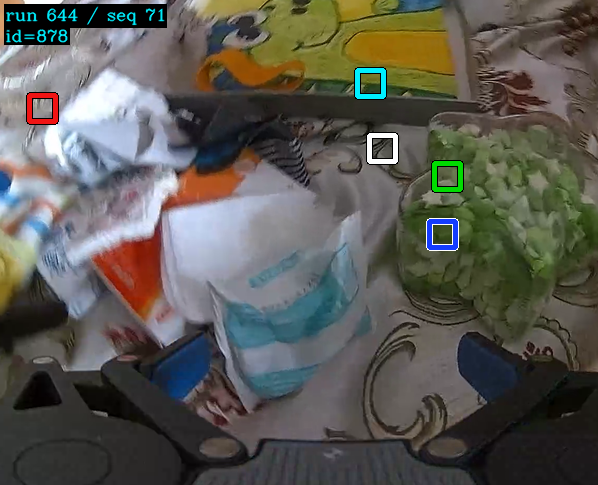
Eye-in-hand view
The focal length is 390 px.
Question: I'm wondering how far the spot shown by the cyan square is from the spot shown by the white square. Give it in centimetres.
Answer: approx. 8.4 cm

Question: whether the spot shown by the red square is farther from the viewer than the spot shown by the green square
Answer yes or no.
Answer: yes

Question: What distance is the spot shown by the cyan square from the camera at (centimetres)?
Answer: approx. 34.5 cm

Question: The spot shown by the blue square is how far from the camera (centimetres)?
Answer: approx. 19.9 cm

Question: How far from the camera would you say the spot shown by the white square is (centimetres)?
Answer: approx. 30.7 cm

